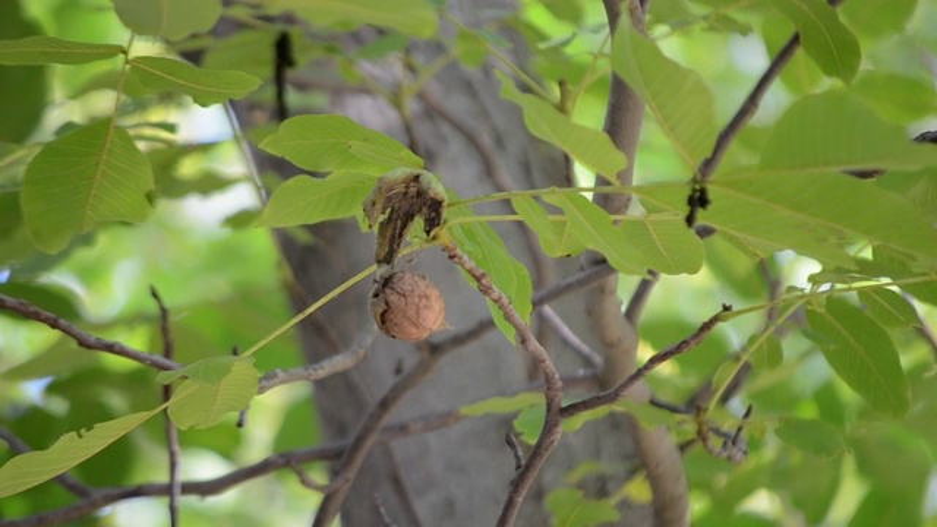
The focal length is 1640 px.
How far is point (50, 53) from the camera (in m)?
0.810
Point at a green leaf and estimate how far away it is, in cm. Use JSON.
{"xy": [338, 145], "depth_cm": 78.2}
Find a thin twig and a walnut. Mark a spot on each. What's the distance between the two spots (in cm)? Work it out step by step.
Thin twig: pixel (644, 369), depth: about 82.2 cm
Walnut: pixel (407, 306), depth: about 75.2 cm
Offset in the image plane: about 12.1 cm
Depth offset = 82.2 - 75.2 = 7.0 cm
Straight-line distance = sqrt(offset in the image plane^2 + depth offset^2) = sqrt(12.1^2 + 7.0^2) = 14.0 cm
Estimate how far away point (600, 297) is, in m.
0.969
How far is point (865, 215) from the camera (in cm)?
67.7
